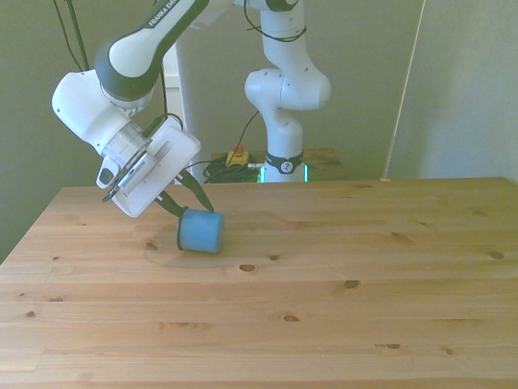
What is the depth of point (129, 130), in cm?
66.7
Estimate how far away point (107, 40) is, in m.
0.585
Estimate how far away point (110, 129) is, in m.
0.655
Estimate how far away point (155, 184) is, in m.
0.707
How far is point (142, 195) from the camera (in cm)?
71.7
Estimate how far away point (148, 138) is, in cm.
69.0
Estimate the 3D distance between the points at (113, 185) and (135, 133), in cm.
10.7
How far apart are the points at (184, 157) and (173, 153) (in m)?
0.022
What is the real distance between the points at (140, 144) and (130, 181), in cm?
7.8
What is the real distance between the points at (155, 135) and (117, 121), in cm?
7.0
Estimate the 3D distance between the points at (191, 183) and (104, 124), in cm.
18.3
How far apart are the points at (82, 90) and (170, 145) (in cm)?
17.2
